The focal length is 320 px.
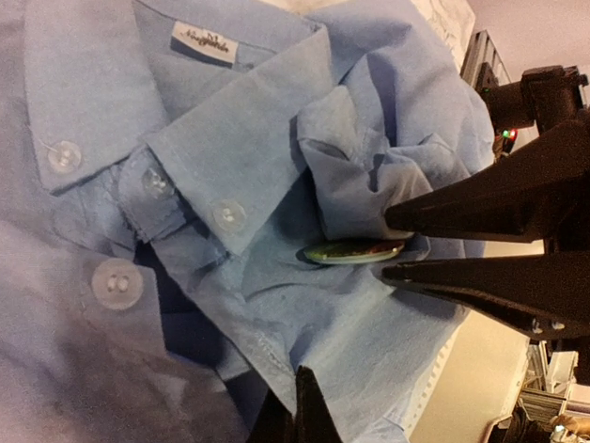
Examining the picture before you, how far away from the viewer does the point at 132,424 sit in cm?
7.8

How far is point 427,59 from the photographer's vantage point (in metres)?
0.150

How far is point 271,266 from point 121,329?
6.1 cm

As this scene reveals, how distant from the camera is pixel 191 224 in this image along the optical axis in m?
0.103

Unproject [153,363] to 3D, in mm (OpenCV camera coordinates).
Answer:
(-41, 42, 82)

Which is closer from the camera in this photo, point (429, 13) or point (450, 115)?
point (450, 115)

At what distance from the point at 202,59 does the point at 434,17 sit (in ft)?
0.967

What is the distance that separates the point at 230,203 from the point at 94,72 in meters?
0.070

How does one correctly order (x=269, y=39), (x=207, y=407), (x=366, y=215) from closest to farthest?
(x=207, y=407) < (x=366, y=215) < (x=269, y=39)

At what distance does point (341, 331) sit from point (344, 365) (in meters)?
0.013

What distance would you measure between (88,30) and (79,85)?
0.023 m

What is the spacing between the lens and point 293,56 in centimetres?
12.6

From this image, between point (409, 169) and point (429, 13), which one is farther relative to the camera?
point (429, 13)

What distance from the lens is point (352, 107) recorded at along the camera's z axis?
0.147 m

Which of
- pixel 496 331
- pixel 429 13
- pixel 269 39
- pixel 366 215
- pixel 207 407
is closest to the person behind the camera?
pixel 207 407

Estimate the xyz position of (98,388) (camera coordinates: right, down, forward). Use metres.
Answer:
(-0.059, 0.051, 0.075)

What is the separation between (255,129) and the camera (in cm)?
11.6

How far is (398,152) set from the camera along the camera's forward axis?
149mm

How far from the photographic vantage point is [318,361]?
9.9cm

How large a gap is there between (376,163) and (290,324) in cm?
8.8

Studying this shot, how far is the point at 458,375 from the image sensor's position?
0.304m

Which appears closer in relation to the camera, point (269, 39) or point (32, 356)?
point (32, 356)

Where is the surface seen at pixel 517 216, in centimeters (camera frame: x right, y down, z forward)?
(9.3, -0.2, 11.2)
